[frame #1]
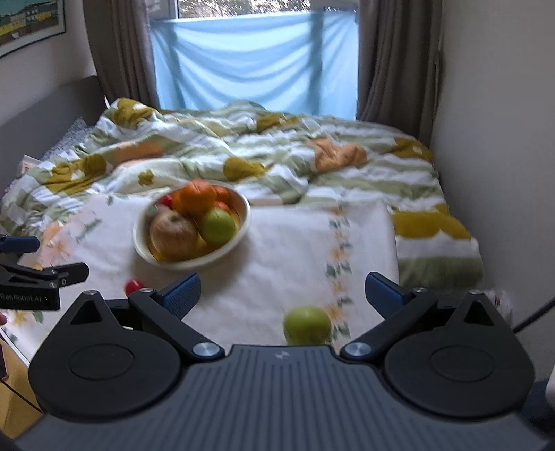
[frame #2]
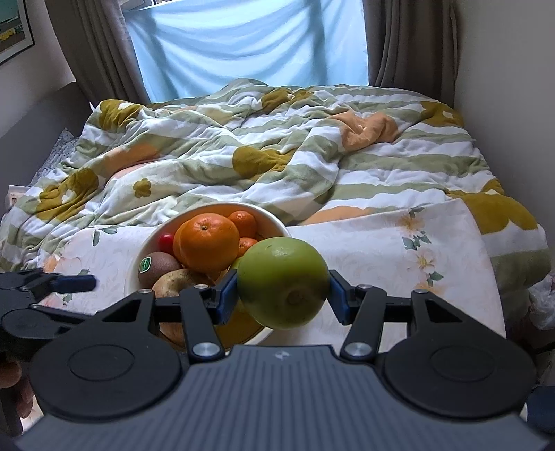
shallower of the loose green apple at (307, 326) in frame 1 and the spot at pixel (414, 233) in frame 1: loose green apple at (307, 326) in frame 1
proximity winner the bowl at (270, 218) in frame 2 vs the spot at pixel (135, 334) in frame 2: spot at pixel (135, 334) in frame 2
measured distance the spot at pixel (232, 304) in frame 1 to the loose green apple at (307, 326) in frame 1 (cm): 11
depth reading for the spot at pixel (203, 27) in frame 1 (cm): 122
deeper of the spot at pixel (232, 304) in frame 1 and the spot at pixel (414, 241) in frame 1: spot at pixel (414, 241) in frame 1
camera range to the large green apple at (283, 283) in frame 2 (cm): 11
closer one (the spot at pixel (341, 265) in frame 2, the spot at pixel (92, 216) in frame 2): spot at pixel (341, 265) in frame 2
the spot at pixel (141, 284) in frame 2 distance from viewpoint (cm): 25
